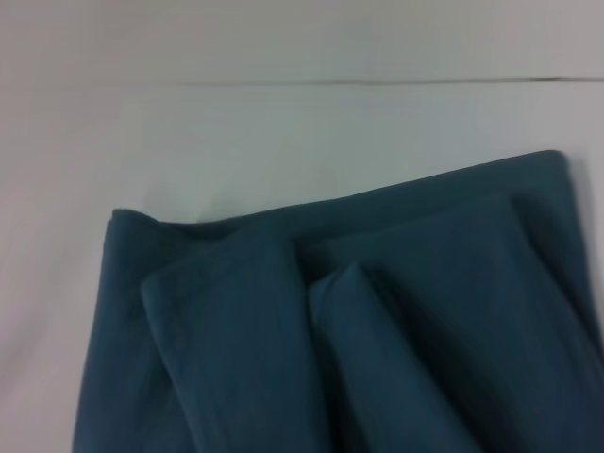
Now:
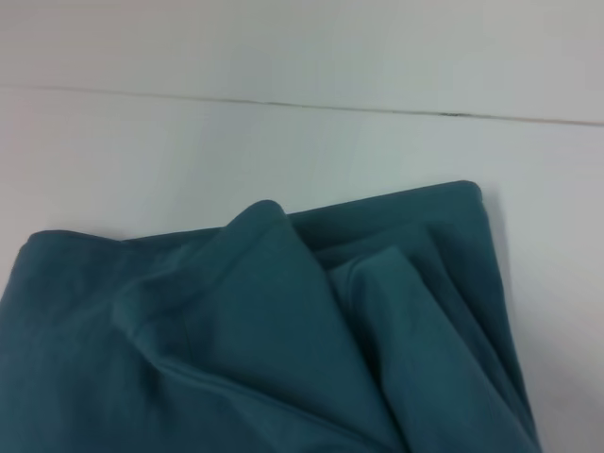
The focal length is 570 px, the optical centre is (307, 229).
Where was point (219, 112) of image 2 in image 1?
[320, 96]
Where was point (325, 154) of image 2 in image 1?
[418, 128]
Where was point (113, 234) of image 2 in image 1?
[239, 214]
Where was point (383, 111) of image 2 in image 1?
[473, 81]
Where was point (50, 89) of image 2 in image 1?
[177, 86]
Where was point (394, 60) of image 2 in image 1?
[483, 28]
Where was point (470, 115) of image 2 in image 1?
[560, 78]
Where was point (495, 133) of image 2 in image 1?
[586, 94]
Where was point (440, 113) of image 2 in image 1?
[530, 78]
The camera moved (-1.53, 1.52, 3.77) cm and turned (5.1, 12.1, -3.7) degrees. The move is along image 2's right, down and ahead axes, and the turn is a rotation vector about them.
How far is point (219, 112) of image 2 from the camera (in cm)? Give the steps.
Match in image 1: (320, 96)
Lens distortion: small
With the camera's turn undone = (320, 96) rotated by (-5.1, -12.1, 3.7) degrees = (206, 144)
Shift in y = 144 − 112 = 32 px
Pixels from centre = 144 − 229 = -85 px
Depth = (focal length × move down − pixels from centre × move ahead) / shift = (570 × 1.52 − (-85) × 3.77) / 32 = (866.4 − (-320.45)) / 32 = 1186.85 / 32 = 37.1 cm
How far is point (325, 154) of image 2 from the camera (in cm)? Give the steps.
Match in image 1: (418, 128)
Lens distortion: small
With the camera's turn undone = (418, 128) rotated by (-5.1, -12.1, 3.7) degrees = (300, 185)
Shift in y = 185 − 154 = 31 px
Pixels from centre = 185 − 229 = -44 px
Depth = (focal length × move down − pixels from centre × move ahead) / shift = (570 × 1.52 − (-44) × 3.77) / 31 = (866.4 − (-165.88)) / 31 = 1032.28 / 31 = 33.3 cm
